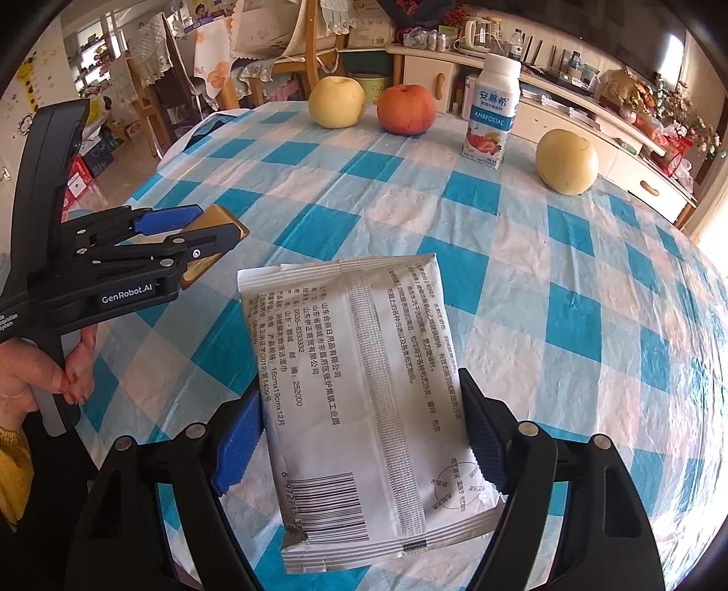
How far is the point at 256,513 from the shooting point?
0.380 feet

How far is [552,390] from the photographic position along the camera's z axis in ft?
0.480

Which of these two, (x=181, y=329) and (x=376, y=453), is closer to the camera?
(x=376, y=453)

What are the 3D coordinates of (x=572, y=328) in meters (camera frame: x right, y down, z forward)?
(0.154, 0.021, 0.167)

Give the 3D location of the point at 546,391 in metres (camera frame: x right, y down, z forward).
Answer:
(0.116, 0.058, 0.146)

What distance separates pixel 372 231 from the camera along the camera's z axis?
22.2 cm

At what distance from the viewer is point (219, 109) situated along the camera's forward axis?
108.2 centimetres

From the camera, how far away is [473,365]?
6.31 inches

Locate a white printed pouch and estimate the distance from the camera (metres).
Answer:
[359, 386], 0.095 metres

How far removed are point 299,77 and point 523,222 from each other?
6.631 feet

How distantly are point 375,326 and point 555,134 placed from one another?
30.6cm

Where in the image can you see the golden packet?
(216, 223)

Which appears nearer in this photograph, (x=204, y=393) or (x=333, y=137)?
(x=204, y=393)

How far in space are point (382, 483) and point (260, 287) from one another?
0.307 ft

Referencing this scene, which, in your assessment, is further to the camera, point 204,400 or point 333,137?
point 333,137

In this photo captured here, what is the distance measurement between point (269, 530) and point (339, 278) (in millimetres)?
144

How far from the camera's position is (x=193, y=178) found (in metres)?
0.296

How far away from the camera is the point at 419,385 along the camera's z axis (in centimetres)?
9.7

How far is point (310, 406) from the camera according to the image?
3.58 inches
